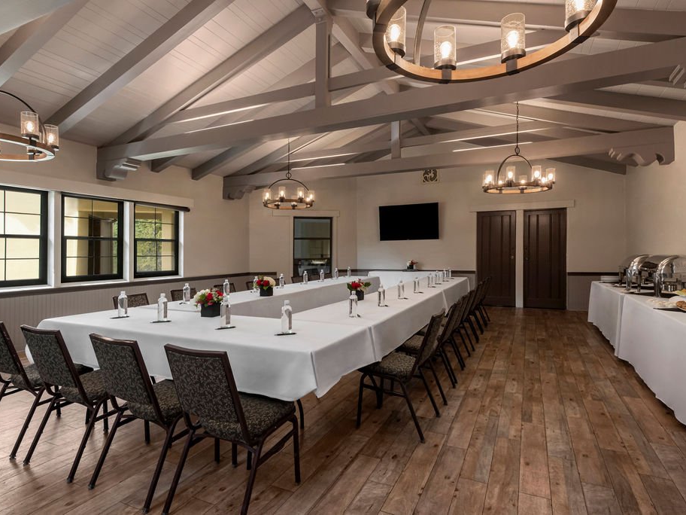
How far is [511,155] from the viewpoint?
5894 mm

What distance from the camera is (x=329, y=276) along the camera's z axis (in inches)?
403

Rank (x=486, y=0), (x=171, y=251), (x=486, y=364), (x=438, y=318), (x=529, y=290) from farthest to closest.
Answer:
(x=529, y=290), (x=171, y=251), (x=486, y=364), (x=486, y=0), (x=438, y=318)

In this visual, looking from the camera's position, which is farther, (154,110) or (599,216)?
(599,216)

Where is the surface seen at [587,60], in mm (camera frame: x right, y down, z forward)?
(2028, -1629, 3393)

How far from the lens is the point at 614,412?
3.25 meters

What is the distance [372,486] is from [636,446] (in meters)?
1.83

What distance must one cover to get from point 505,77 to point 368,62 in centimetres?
219

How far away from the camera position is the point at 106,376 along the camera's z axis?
7.42ft

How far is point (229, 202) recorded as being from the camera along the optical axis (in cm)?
907

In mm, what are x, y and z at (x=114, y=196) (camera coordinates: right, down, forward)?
(-3577, -959, 6356)

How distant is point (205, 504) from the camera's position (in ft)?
6.84

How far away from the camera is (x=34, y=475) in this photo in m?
2.36

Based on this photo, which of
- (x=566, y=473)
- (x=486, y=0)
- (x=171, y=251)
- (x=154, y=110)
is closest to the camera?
(x=566, y=473)

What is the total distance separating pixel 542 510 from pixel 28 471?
288 centimetres

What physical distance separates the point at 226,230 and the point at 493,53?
6.40 m

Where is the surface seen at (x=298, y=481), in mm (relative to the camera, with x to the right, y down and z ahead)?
(-249, 1242, 2260)

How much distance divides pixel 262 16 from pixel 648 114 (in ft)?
15.1

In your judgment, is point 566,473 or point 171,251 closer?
point 566,473

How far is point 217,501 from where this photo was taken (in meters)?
2.11

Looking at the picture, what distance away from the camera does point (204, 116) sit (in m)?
5.64

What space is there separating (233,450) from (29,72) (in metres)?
4.49

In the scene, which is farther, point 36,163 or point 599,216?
point 599,216
